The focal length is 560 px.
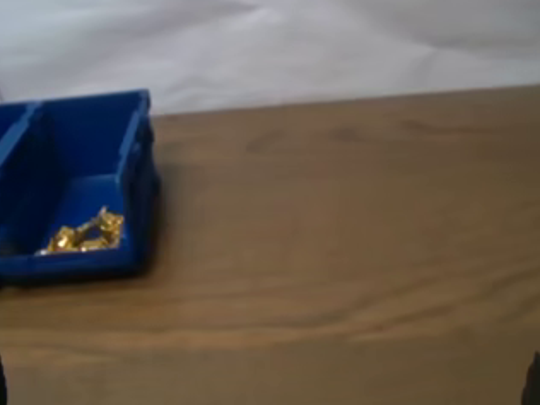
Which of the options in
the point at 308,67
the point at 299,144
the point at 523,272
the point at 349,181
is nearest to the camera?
the point at 523,272

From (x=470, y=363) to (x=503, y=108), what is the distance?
0.356 meters

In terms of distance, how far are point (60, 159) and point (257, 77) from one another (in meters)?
0.227

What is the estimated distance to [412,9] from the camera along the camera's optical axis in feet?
1.886

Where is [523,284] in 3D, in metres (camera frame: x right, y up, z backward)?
(0.169, -0.055, -0.374)

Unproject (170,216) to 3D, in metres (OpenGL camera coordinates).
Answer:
(-0.083, -0.011, -0.468)

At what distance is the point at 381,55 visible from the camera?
60.3 centimetres

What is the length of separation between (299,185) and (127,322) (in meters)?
0.196

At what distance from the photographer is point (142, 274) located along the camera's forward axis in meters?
0.409

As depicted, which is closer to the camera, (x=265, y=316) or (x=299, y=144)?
(x=265, y=316)

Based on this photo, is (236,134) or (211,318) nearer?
(211,318)

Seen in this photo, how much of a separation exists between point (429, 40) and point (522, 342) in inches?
14.54

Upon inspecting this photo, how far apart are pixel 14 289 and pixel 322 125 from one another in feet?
1.092

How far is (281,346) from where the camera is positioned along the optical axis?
34.5cm

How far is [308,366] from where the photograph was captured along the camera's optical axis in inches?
13.06

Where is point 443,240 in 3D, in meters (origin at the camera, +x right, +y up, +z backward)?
(0.129, -0.028, -0.418)

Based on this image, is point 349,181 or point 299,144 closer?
point 349,181

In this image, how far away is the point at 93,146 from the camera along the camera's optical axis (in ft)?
1.657

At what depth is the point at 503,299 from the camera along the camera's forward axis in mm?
363

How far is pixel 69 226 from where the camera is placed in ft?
1.506

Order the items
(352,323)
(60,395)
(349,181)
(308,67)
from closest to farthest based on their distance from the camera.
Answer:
1. (60,395)
2. (352,323)
3. (349,181)
4. (308,67)

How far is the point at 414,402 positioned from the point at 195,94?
41.6cm

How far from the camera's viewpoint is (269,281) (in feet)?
1.292
